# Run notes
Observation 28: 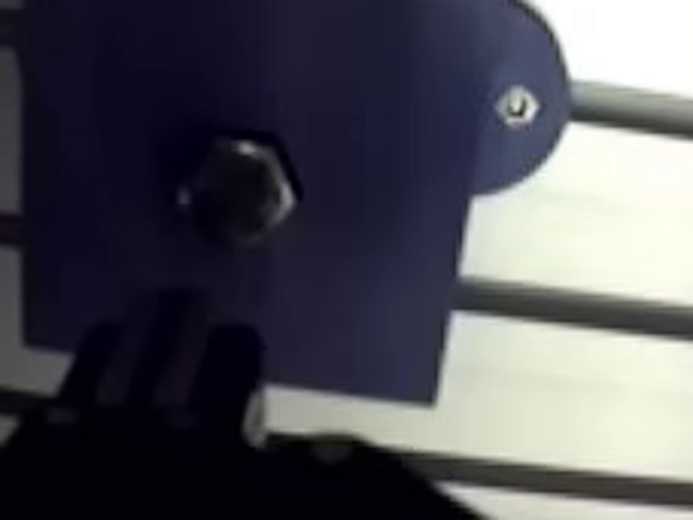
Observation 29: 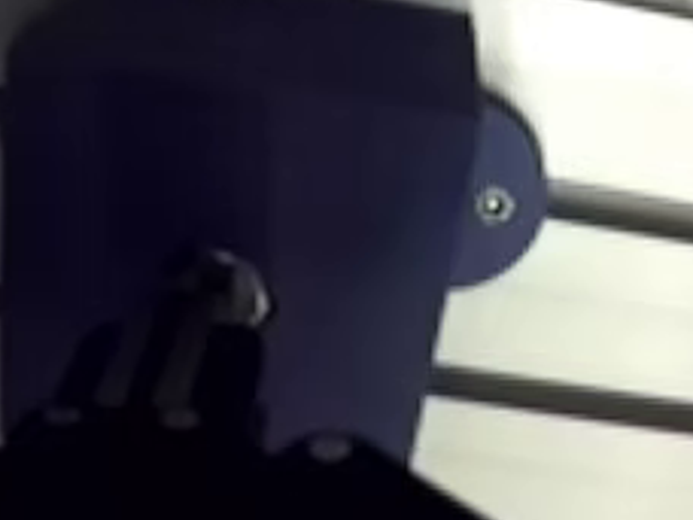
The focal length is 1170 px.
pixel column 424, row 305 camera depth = 7 in
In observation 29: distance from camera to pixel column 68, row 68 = 7 in
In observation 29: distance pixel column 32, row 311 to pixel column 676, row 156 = 5 in
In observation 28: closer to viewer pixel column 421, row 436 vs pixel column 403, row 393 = pixel column 403, row 393
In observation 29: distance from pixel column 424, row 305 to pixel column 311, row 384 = 1 in
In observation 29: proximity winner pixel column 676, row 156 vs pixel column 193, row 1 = pixel column 193, row 1
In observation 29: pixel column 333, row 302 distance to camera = 7 in
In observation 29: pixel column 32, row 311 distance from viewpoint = 8 in
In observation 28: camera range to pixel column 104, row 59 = 7 in
